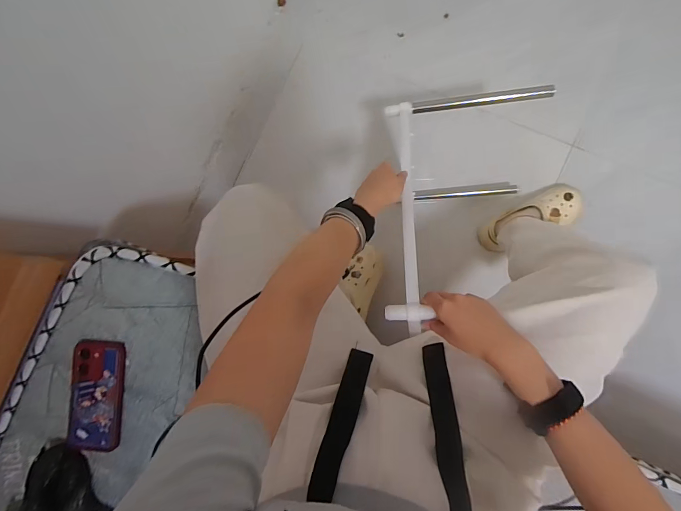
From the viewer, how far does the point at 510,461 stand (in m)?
0.412

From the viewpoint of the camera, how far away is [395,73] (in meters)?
0.968

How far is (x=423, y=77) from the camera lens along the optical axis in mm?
966

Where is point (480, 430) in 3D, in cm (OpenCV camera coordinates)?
(16.8, 21.0, 42.2)

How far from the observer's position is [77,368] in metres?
0.543

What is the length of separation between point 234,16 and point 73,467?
103.9cm

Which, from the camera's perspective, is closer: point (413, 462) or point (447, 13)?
point (413, 462)

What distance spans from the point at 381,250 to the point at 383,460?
54.1 cm

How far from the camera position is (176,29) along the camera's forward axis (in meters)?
0.845

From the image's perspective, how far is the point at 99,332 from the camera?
1.820ft

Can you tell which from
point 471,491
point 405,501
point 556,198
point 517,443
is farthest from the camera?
point 556,198

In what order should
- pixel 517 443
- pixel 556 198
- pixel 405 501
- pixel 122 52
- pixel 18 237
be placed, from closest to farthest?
pixel 405 501
pixel 517 443
pixel 18 237
pixel 122 52
pixel 556 198

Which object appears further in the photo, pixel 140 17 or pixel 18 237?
pixel 140 17

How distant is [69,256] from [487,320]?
67.3 centimetres

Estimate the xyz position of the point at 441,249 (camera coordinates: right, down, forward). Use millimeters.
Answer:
(293, -18, 1021)

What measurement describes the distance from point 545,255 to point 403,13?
0.747 m

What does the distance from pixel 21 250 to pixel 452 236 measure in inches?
36.51

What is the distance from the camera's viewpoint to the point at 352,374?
1.517ft

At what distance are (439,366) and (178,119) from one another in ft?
2.750

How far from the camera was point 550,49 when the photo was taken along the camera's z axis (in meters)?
0.955

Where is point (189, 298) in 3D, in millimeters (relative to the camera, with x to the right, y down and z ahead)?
(-246, 70, 574)

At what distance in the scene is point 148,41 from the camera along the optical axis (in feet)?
2.645

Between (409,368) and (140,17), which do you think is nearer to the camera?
(409,368)
